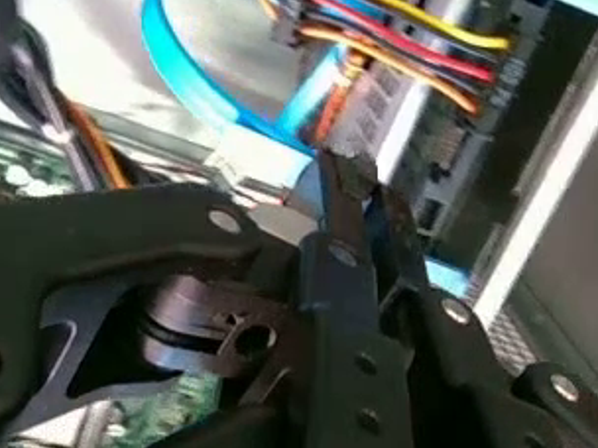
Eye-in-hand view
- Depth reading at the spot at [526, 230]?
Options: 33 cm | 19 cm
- 19 cm
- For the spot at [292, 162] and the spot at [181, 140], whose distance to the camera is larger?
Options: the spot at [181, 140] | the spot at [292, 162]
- the spot at [181, 140]
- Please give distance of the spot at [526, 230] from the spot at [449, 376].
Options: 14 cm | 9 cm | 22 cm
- 9 cm
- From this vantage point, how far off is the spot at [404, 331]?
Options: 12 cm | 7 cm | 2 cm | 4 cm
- 12 cm
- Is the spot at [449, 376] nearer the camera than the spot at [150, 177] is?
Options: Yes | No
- Yes
